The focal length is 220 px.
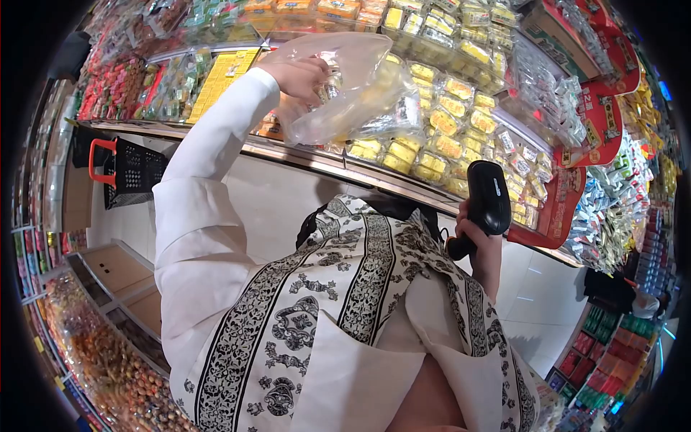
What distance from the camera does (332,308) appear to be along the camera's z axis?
0.605 feet

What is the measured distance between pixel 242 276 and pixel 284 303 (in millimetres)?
51

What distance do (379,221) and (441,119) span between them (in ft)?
0.767

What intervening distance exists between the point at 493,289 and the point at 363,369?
0.257 meters

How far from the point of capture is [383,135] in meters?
0.394

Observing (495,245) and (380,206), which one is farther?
(380,206)

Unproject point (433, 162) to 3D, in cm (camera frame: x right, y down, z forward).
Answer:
(16.4, -12.6, 41.2)

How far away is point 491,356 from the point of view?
0.168 metres

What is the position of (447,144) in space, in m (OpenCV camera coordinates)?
(0.176, -0.148, 0.359)

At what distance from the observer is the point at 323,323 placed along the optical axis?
175mm

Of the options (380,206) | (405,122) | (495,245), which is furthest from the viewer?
(380,206)

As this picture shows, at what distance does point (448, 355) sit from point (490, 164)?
9.65 inches

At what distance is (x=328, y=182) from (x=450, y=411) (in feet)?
4.444

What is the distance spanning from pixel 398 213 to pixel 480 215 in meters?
0.180

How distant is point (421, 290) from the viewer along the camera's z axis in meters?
0.221

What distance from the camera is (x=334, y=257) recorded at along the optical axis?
0.764ft

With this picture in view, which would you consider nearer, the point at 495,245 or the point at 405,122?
the point at 495,245

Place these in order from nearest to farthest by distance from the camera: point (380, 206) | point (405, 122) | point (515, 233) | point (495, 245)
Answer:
point (495, 245) < point (405, 122) < point (380, 206) < point (515, 233)

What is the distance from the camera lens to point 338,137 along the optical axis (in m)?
0.404

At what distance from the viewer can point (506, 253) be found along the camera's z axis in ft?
4.625

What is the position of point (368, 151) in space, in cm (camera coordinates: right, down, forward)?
(3.2, -14.5, 42.0)

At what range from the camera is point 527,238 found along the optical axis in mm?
602
